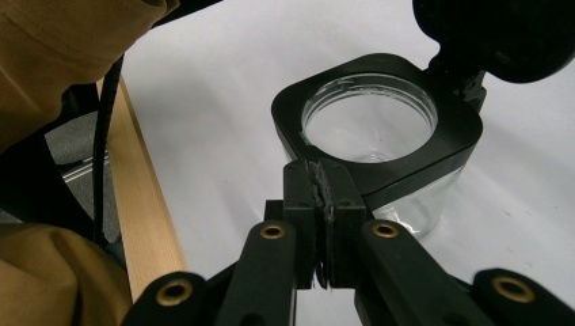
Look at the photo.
Which would the camera see as farther away: the spot at pixel (388, 204) or the spot at pixel (167, 35)? -> the spot at pixel (167, 35)
Which is the more distant of the spot at pixel (381, 200) and the spot at pixel (478, 196)? -> the spot at pixel (478, 196)
What's the range from the camera to the spot at pixel (183, 79)? -> approx. 307mm
